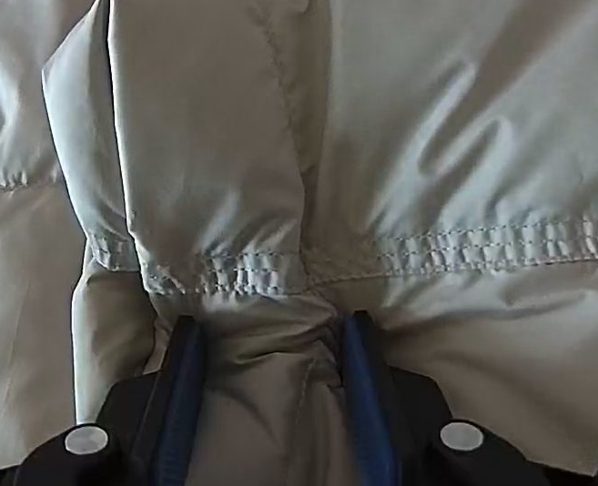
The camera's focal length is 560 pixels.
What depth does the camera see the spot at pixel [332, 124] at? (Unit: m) 0.110 m
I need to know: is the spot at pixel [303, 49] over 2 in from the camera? yes
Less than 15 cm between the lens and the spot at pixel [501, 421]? yes
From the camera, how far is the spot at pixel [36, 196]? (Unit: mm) 137 mm
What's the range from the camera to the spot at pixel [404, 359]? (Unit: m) 0.110 m
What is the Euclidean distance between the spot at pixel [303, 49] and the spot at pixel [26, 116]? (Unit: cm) 8.4 cm
